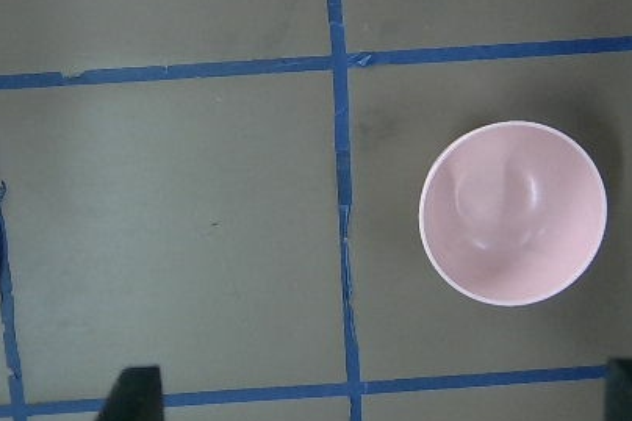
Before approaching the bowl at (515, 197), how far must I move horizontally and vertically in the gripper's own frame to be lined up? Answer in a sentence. In the gripper's frame, pointing the fingers straight at the bowl at (515, 197) calls for a shift of 11.8 centimeters to the right and 3.5 centimeters down.
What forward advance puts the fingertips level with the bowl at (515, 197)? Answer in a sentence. Ignoring sideways offset, the bowl at (515, 197) is ahead of the fingertips along the gripper's pointing direction by 35.0 centimeters.
